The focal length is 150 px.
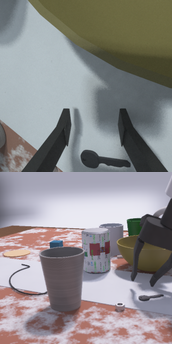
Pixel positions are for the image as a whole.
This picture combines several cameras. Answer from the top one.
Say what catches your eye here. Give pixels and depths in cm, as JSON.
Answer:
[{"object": "key", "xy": [95, 160], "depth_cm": 15.7}]

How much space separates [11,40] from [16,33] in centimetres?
1.1

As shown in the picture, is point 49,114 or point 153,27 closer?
point 153,27

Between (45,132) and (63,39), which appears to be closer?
(63,39)

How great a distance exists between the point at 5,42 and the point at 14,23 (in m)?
0.024

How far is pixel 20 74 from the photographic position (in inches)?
6.52

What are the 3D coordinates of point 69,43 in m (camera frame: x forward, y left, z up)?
(0.131, 0.014, 0.037)

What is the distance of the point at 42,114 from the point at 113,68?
9.8 cm

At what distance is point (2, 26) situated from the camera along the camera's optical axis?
0.508 ft

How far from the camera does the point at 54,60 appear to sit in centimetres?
14.3

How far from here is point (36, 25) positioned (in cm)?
13.9

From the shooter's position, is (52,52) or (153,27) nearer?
(153,27)

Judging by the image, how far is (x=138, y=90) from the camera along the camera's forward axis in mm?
119

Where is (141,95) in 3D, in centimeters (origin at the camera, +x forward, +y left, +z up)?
(12.0, -4.5, -0.7)

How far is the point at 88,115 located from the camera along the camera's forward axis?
0.147 meters

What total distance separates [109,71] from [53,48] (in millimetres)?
55

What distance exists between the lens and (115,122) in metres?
0.137

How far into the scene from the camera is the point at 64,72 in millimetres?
142
